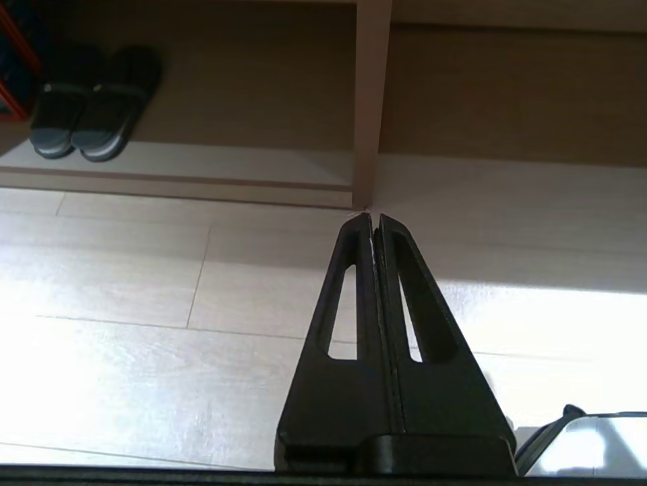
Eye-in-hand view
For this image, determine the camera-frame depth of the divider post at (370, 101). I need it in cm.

59.1 cm or so.

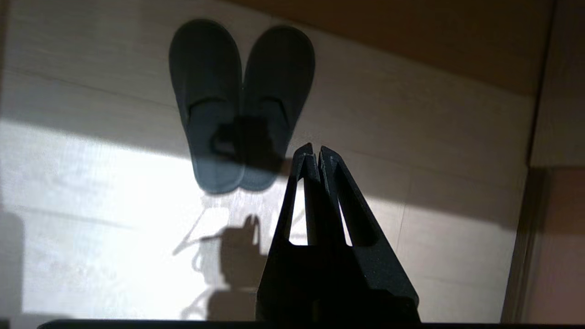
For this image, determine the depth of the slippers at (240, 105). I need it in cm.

45.6 cm or so.

